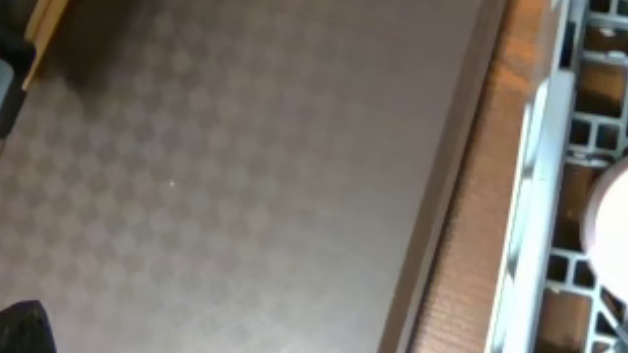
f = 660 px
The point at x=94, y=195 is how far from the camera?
About 393mm from the camera.
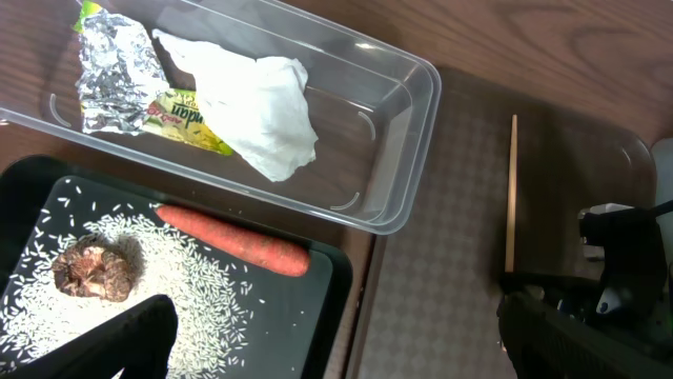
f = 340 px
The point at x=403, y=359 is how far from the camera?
About 316mm from the camera.
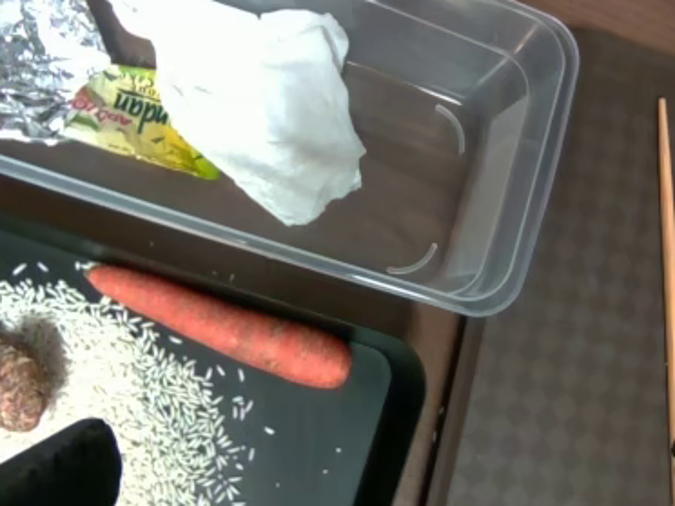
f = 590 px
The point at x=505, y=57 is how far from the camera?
About 272mm from the camera.
